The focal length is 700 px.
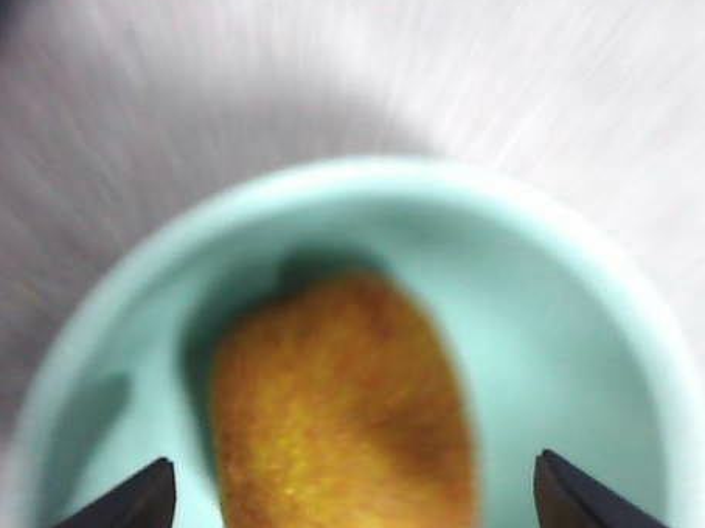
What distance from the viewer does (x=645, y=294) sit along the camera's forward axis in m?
0.187

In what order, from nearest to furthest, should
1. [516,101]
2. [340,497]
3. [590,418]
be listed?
[340,497]
[590,418]
[516,101]

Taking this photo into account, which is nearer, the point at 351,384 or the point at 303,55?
the point at 351,384

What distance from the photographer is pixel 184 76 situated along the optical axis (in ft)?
0.545

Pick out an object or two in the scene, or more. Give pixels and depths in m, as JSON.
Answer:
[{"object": "kiwifruit", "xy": [343, 449], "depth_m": 0.127}]

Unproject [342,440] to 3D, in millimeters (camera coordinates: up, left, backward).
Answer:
(-32, 2, -127)

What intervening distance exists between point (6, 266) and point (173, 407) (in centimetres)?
4.9

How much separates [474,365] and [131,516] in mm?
104

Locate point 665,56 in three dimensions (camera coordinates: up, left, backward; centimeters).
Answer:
(5.4, -8.1, -18.6)

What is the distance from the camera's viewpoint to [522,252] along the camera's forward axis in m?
0.135

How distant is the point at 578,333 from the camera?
0.141 meters

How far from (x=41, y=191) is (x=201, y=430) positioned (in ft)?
0.218

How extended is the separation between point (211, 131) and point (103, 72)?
0.087ft

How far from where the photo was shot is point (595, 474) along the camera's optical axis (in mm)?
155

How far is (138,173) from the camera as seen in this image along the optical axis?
165 millimetres

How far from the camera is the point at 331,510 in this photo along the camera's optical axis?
12.7 cm

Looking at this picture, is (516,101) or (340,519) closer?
(340,519)

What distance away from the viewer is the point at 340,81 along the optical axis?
173 millimetres
